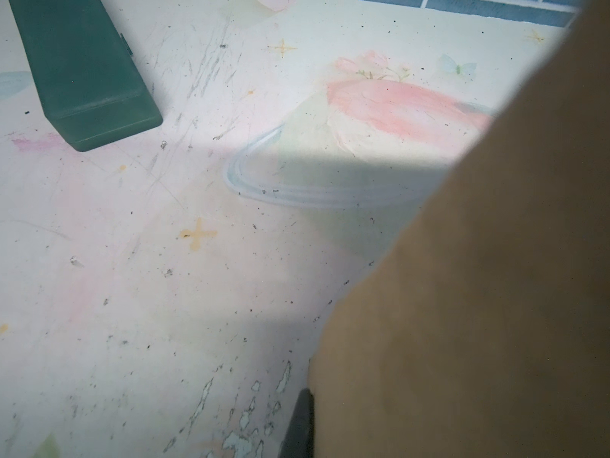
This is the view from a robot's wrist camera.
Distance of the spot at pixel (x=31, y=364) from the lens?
0.142 m.

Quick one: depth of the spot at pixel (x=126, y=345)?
0.148 m.

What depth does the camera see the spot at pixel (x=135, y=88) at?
0.208 m.

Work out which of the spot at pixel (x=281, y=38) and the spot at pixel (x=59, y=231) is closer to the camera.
The spot at pixel (x=59, y=231).

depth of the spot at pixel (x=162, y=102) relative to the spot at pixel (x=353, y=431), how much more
0.173 m.

